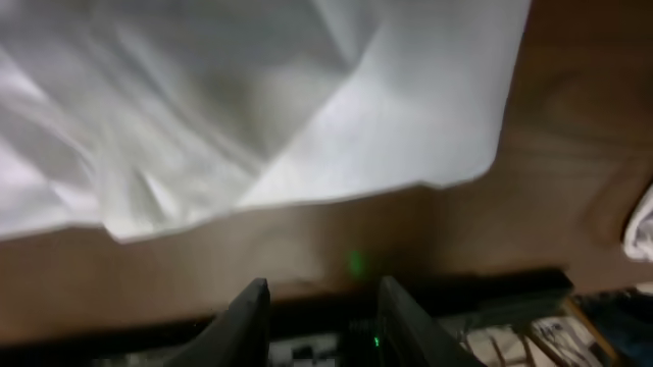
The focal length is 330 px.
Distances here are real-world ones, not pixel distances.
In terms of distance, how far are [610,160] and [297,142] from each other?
0.226 meters

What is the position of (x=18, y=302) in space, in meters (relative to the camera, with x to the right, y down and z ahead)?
(-0.207, 0.082, 0.223)

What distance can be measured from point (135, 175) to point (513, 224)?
0.889ft

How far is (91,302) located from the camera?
23.6 cm

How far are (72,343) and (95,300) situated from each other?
2.45 inches

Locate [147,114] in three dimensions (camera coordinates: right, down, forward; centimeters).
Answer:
(-8.3, -3.2, 15.6)

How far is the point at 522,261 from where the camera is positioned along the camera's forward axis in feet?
0.993

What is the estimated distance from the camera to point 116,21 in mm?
130

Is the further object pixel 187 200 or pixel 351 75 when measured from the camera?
pixel 187 200

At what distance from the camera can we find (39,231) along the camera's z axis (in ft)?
0.622

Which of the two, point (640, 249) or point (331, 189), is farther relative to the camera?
point (640, 249)

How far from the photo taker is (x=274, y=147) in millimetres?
180

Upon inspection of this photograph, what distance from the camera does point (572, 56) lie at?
0.574 ft

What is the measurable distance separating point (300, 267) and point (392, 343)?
175mm

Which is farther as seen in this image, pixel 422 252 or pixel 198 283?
pixel 422 252

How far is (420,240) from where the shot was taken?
0.256m

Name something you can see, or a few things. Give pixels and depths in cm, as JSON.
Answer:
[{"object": "white fabric", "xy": [305, 112], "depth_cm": 17.0}]

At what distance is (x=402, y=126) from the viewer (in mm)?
186
